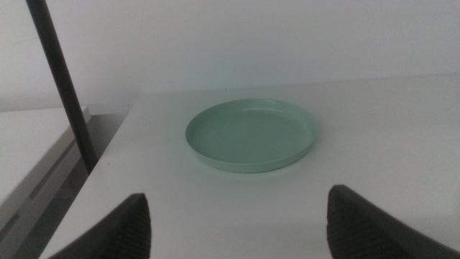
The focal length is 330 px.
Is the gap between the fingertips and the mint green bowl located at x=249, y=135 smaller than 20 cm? No
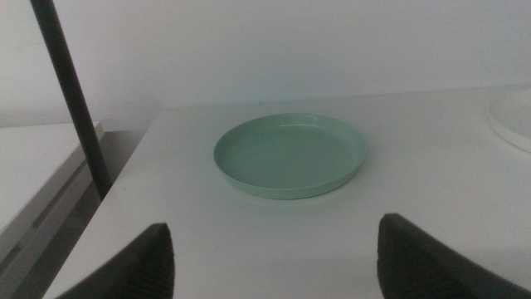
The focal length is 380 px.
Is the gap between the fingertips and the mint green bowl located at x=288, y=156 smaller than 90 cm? Yes
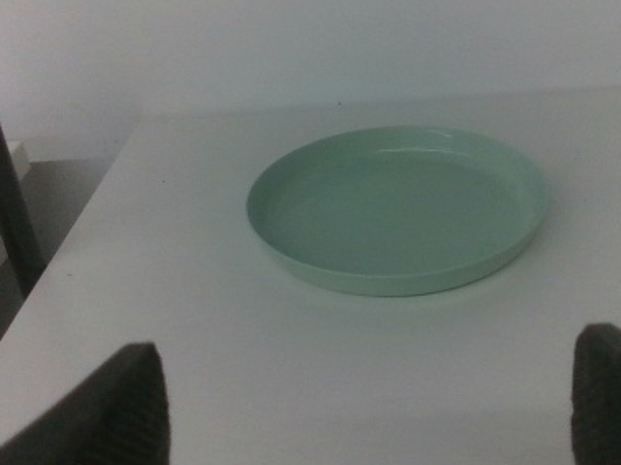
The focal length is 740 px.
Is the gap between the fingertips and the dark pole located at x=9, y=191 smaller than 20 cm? No
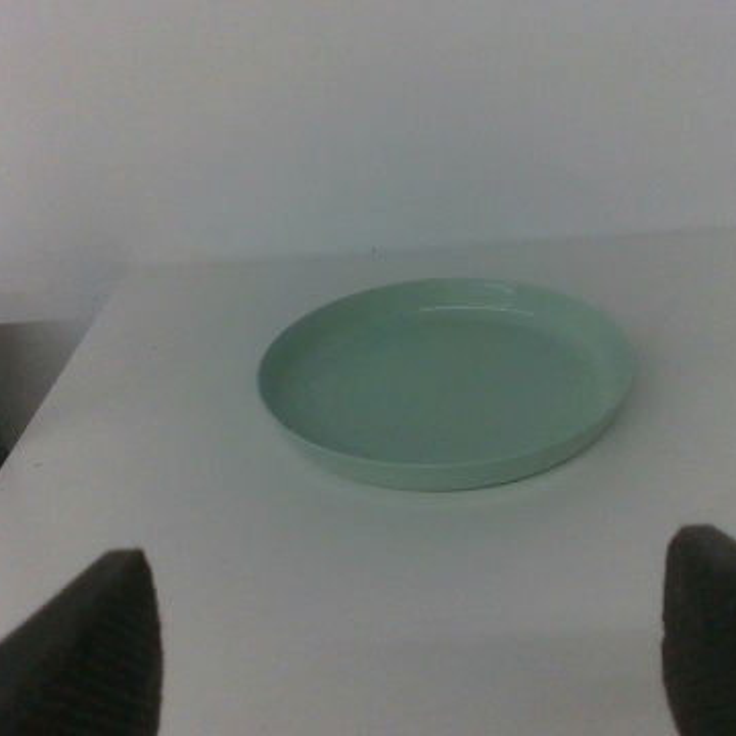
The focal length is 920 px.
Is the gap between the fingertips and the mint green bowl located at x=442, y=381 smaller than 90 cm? Yes
